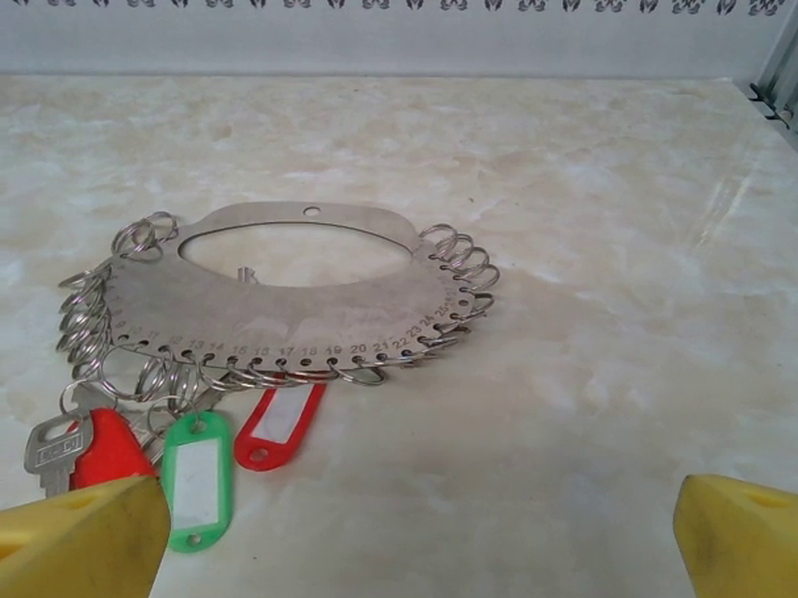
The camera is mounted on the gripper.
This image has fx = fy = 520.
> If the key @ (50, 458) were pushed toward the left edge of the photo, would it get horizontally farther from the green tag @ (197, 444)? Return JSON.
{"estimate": "yes"}
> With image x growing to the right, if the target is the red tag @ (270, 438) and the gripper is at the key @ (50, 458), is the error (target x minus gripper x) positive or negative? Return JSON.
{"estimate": "positive"}
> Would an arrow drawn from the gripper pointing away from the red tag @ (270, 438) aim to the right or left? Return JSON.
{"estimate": "right"}
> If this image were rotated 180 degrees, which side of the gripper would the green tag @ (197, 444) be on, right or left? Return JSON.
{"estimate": "right"}
